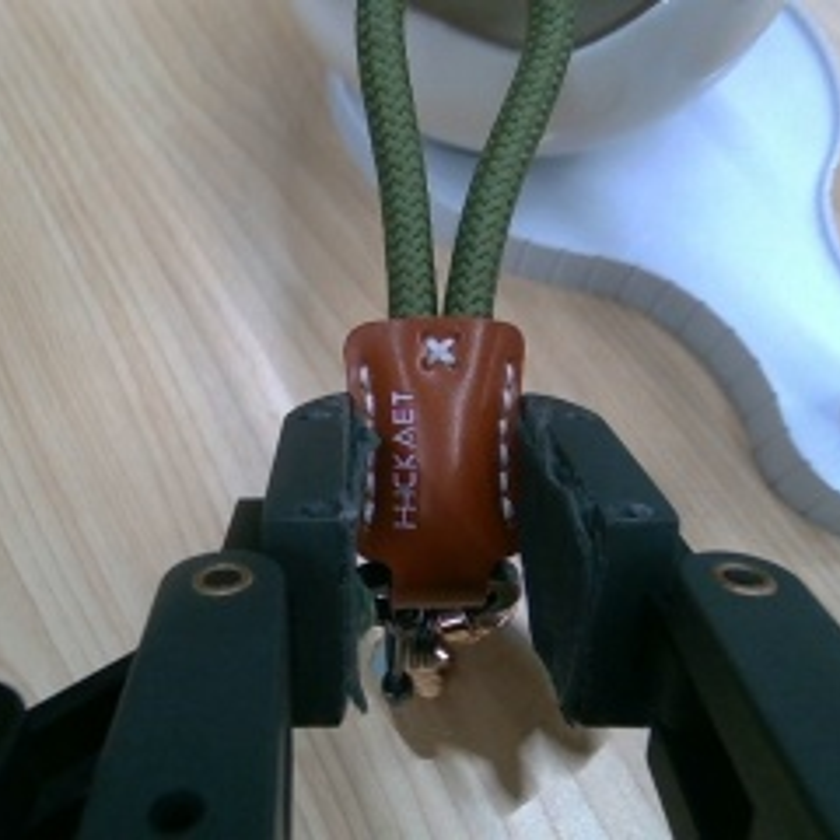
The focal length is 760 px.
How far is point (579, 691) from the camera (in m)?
0.080
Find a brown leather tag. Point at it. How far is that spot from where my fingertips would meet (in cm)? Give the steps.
Where the fingertips would meet: pixel (436, 463), depth ~ 11.2 cm
Brown leather tag: pixel (432, 365), depth ~ 9.9 cm
Forward = object depth - fingertip depth = 9.9 - 11.2 = -1.3 cm
Right of the fingertips ~ -0.2 cm
Down from the fingertips ~ -1.3 cm
Distance = sqrt(forward**2 + right**2 + down**2) = sqrt((-1.3)**2 + (-0.2)**2 + (-1.3)**2) = 1.8 cm
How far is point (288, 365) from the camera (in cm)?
20.4
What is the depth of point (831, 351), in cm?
20.2
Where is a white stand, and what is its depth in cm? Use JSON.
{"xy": [673, 218], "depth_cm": 21.9}
